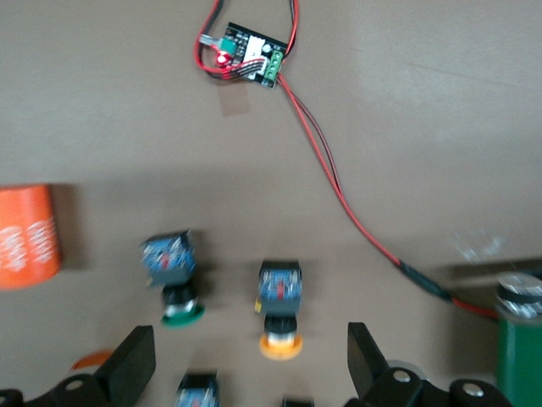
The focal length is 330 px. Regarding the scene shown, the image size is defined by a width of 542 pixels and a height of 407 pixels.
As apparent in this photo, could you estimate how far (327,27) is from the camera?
25.6 cm

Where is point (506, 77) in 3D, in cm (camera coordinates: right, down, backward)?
(18.5, -10.3, -25.9)

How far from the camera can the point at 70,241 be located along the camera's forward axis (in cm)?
30.2

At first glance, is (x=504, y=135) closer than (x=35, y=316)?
Yes

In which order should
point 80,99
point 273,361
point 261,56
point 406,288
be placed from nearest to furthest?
point 261,56 → point 80,99 → point 406,288 → point 273,361

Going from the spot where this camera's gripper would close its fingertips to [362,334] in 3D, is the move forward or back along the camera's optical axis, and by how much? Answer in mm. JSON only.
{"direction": "back", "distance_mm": 29}

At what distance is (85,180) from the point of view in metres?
0.29

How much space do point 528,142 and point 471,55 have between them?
8.6cm

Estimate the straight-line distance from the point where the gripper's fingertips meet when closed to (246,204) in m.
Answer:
0.14

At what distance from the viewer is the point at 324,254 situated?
296 mm

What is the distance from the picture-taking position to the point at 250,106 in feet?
0.89

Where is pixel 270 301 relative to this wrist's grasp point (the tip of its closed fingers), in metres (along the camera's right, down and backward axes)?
(0.008, 0.016, -0.108)

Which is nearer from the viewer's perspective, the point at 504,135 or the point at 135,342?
the point at 135,342

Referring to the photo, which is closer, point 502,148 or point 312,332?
point 502,148

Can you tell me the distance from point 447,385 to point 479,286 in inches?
4.17

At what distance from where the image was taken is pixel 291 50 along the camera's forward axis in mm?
260

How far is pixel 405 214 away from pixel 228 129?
6.63 inches

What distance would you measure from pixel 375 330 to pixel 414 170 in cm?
15.2

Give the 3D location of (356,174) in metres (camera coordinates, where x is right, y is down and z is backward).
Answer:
(0.071, -0.028, -0.279)

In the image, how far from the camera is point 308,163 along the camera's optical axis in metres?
0.28

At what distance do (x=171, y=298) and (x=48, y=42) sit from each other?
0.23 meters

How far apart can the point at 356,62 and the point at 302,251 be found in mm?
164

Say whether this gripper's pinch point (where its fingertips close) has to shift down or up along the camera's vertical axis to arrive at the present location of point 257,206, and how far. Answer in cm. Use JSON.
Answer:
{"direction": "up", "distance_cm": 6.3}

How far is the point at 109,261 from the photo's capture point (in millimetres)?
304

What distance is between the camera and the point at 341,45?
0.26 m

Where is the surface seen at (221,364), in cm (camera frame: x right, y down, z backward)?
(-5.2, 15.5, -32.4)

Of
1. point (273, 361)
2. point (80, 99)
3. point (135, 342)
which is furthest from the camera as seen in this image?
point (273, 361)
